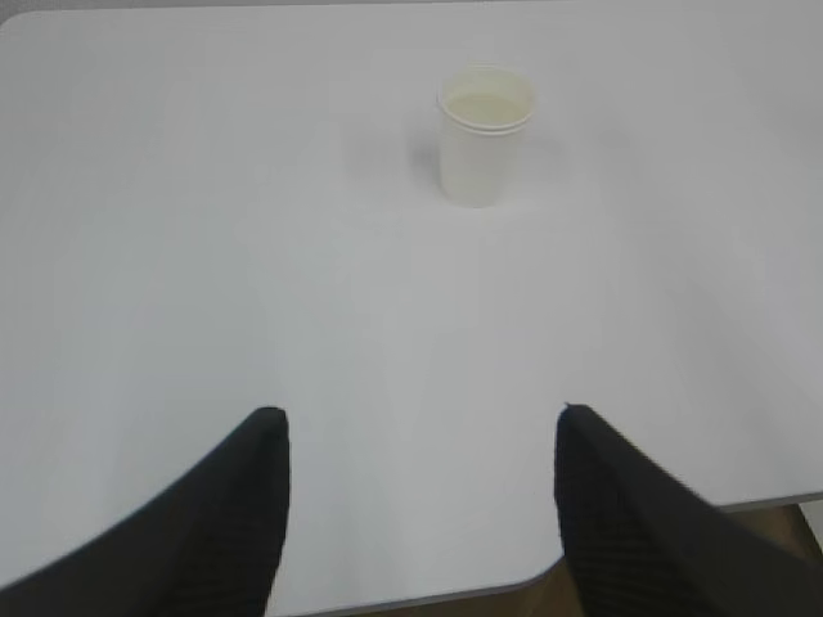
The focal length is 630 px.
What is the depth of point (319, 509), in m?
0.355
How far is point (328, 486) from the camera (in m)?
0.363
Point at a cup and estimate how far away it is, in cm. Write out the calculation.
Position in the image: (486, 102)
Opposite edges: (486, 66), (486, 205)
Apparent span = 205 - 66 = 139 px
Actual span: about 10.4 cm
Distance = focal length * actual span / apparent span = 630 * 10.4 / 139 = 47.1 cm
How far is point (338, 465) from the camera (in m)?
0.371
